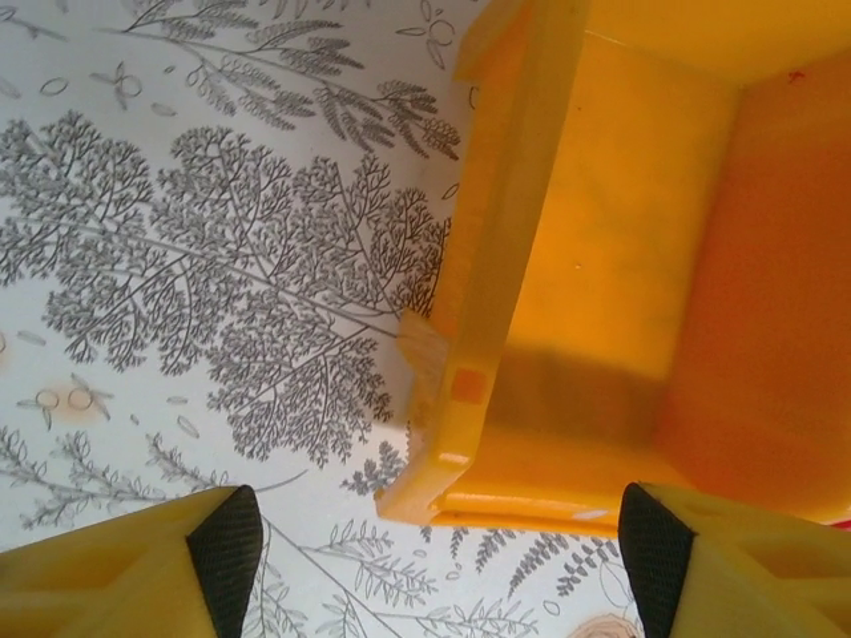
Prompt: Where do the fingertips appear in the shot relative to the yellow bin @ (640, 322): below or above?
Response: below

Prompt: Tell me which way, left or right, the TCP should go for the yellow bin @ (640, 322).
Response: right

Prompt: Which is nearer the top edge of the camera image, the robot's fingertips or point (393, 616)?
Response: the robot's fingertips

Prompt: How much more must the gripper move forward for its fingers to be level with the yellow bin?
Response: roughly 109 mm

